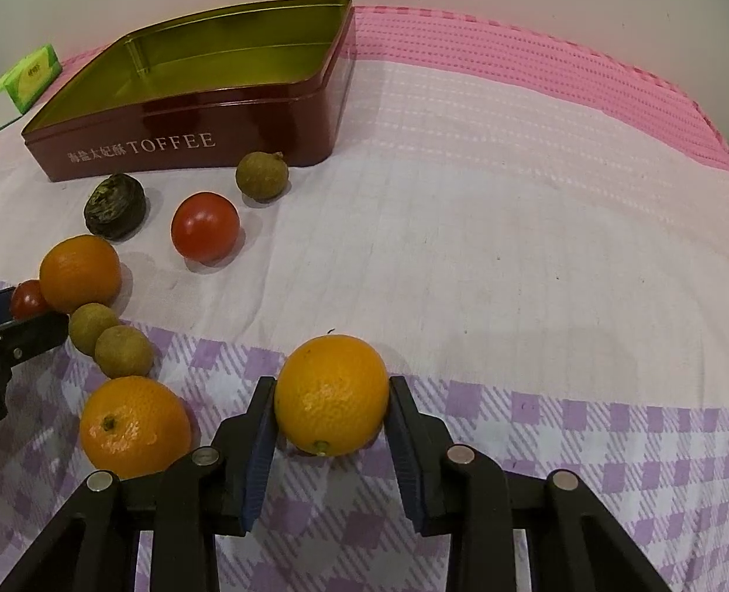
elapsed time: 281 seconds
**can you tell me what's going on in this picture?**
a black gripper is holding an orange fruit over a table covered with white and purple checked cloth, with other small round fruits and a dark red box nearby.

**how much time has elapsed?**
281 seconds

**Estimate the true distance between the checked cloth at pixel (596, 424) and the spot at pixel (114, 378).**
roughly 188 mm

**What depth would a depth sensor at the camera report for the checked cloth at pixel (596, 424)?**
roughly 122 mm

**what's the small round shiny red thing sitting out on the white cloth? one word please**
tomato

